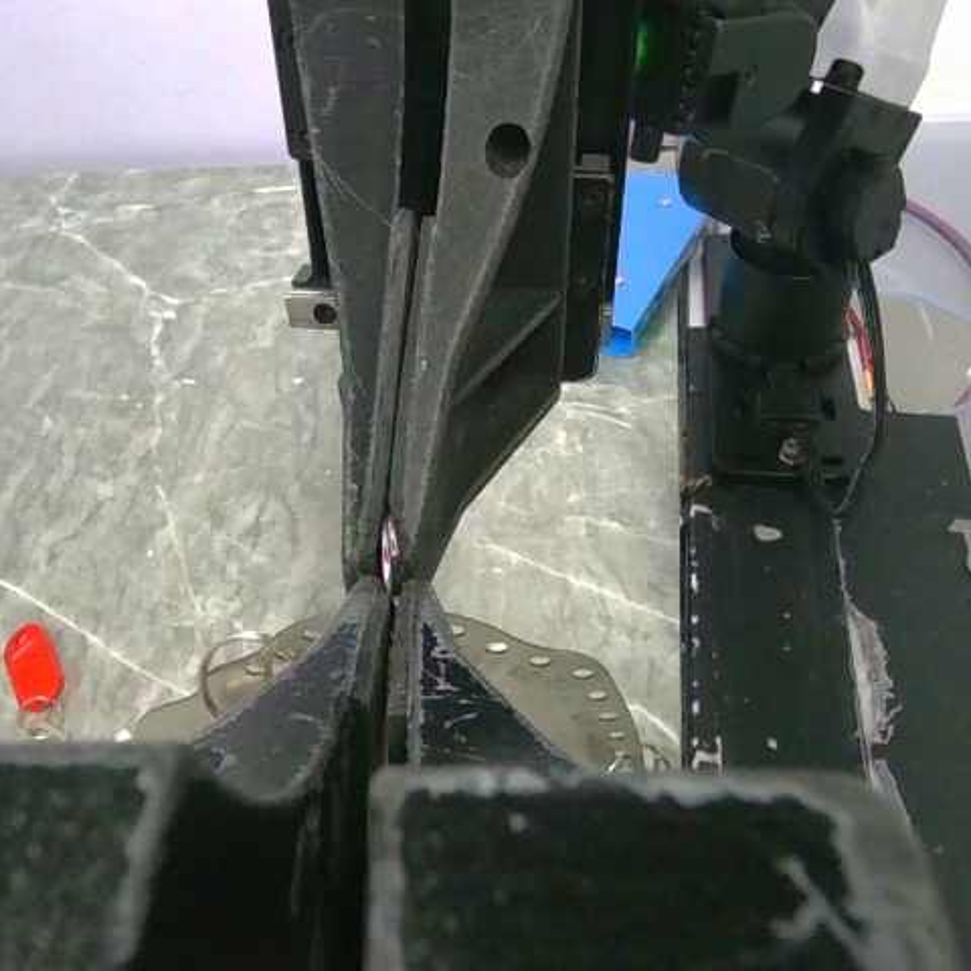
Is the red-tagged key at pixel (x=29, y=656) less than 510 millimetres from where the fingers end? Yes.
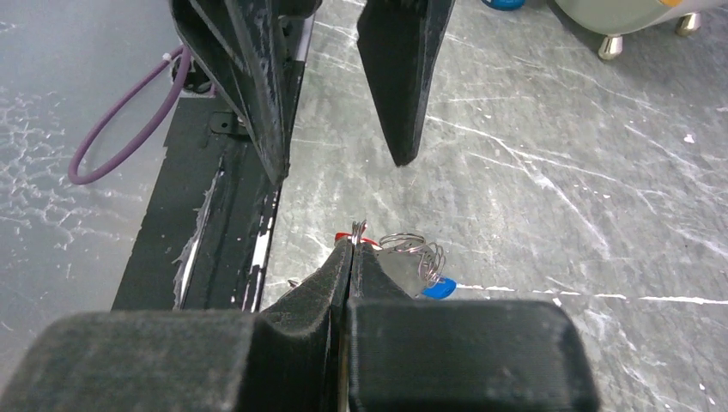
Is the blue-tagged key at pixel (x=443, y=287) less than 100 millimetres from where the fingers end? No.
